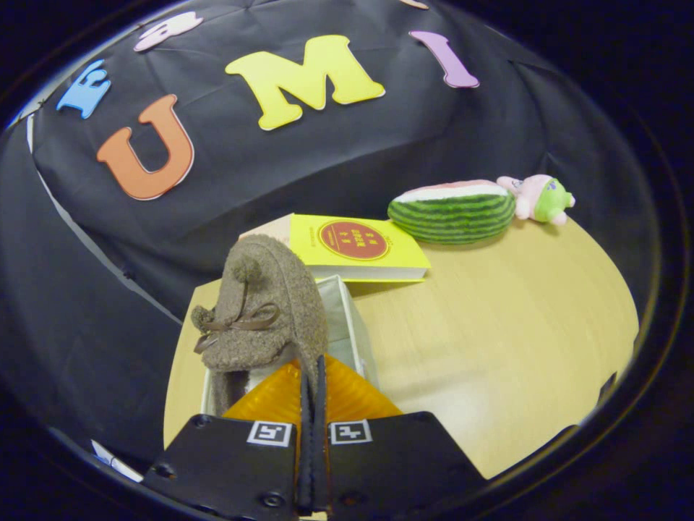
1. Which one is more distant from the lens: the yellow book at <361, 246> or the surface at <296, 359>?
The yellow book at <361, 246> is the more distant one.
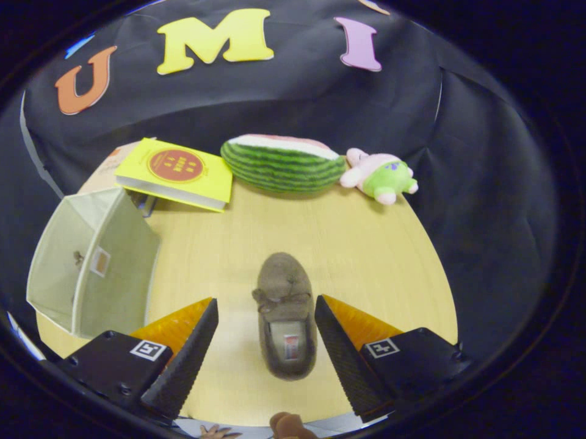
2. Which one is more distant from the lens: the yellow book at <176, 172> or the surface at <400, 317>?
The yellow book at <176, 172> is the more distant one.
